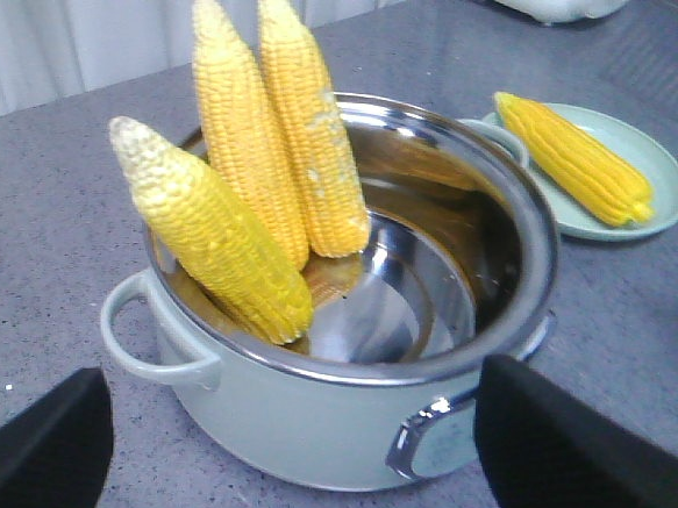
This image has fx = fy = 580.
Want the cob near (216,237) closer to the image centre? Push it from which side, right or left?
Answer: left
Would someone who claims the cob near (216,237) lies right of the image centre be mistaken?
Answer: yes
